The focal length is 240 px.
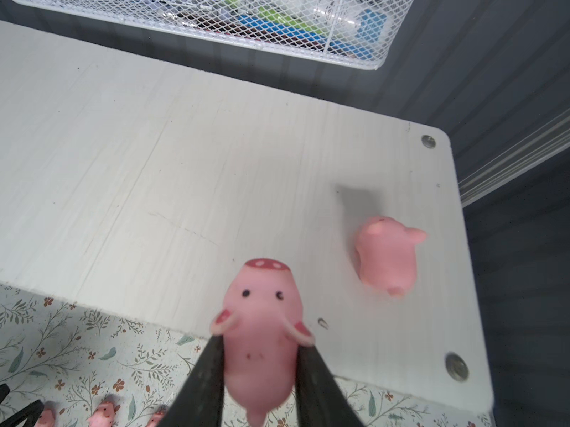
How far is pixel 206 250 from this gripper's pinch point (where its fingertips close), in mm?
71

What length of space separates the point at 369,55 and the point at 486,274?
54.3 centimetres

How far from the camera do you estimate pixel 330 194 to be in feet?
0.59

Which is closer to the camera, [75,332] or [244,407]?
[244,407]

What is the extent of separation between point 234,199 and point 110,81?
15.2 centimetres

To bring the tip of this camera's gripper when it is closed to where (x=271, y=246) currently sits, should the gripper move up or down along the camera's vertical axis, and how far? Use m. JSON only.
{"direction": "up", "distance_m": 0.028}

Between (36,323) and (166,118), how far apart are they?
47.3cm

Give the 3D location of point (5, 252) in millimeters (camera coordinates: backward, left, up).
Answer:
(-125, 165, -22)

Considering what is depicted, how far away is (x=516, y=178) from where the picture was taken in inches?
21.07

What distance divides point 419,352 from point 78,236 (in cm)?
21.3

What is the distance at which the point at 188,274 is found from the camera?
0.459 feet

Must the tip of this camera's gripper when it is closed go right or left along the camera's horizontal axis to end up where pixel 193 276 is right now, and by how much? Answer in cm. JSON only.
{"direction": "left", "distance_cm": 4.4}

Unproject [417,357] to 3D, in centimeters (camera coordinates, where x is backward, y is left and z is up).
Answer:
(-14.6, -7.4, -7.6)

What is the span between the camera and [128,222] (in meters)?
0.15

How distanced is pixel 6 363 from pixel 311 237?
561mm

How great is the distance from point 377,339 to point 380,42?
25.0 cm

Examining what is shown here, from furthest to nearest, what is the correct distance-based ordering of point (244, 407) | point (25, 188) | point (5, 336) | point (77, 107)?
1. point (5, 336)
2. point (77, 107)
3. point (25, 188)
4. point (244, 407)

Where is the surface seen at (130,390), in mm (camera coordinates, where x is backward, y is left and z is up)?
(-378, 256, -275)

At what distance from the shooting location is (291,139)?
0.20 m

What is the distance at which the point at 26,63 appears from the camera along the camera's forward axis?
182mm

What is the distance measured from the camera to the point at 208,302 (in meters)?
0.14

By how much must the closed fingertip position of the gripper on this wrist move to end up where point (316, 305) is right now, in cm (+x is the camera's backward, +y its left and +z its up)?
(-5.2, -2.9, -0.3)

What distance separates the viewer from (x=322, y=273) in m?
0.15

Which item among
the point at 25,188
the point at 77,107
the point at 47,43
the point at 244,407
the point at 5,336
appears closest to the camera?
the point at 244,407

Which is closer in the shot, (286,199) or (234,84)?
(286,199)

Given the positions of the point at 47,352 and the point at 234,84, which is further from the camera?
the point at 47,352

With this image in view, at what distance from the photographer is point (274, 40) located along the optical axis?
23.7 centimetres
